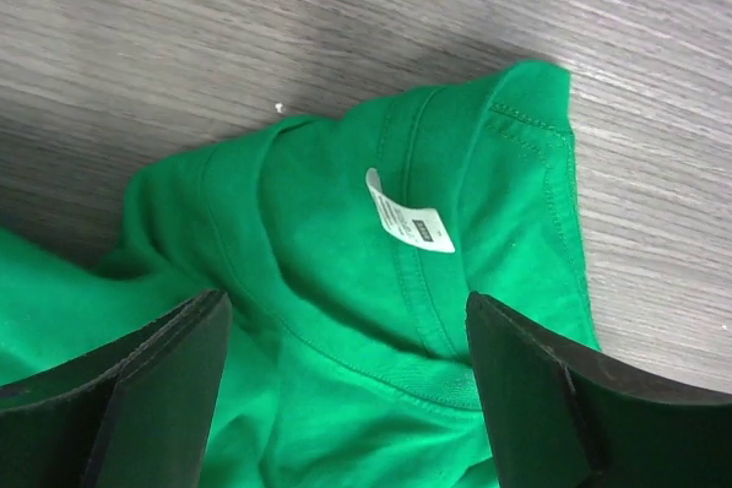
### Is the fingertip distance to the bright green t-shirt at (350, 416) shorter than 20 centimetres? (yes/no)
Yes.

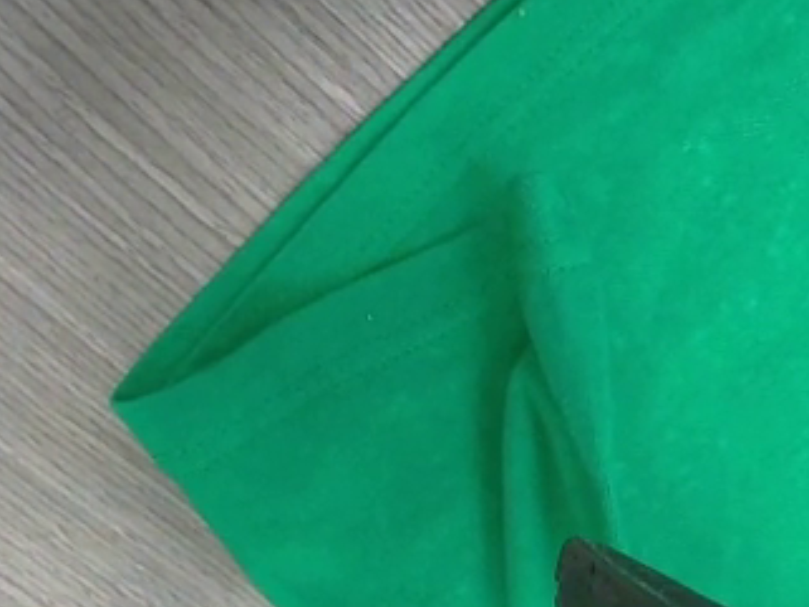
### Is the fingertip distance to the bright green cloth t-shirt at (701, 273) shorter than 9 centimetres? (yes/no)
No.

